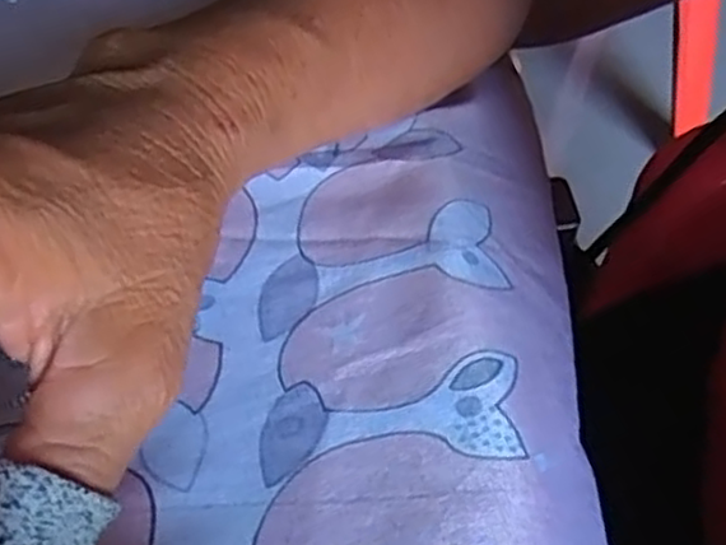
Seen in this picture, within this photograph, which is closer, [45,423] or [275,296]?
[45,423]

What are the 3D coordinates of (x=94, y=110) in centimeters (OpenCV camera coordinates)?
(-6.0, -3.6, 18.5)

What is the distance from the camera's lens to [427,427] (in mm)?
224

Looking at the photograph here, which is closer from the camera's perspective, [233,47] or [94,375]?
[94,375]

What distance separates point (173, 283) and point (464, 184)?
0.438 feet

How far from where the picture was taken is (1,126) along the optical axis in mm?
162

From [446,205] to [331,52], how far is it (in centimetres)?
6.1

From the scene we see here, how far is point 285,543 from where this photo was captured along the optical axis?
8.04 inches

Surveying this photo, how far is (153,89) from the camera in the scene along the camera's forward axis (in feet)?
0.65

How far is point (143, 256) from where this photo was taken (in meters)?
0.17

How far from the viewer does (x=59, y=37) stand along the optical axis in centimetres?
34.6

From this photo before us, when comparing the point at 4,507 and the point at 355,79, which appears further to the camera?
the point at 355,79

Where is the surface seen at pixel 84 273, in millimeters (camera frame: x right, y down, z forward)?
(-54, 0, 161)

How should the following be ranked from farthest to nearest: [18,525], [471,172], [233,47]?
[471,172]
[233,47]
[18,525]

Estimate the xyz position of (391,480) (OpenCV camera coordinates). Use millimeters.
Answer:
(7, 51, 214)

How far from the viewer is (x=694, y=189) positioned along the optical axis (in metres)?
0.32

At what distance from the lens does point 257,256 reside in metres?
0.26

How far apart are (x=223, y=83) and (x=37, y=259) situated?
7.5 centimetres

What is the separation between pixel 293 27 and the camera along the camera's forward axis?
0.756 feet

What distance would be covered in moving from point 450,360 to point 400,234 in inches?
1.84

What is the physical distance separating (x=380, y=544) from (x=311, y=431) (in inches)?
1.34

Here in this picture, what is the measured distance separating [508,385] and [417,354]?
0.03 metres

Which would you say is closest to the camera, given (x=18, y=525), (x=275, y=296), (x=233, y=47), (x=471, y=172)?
(x=18, y=525)
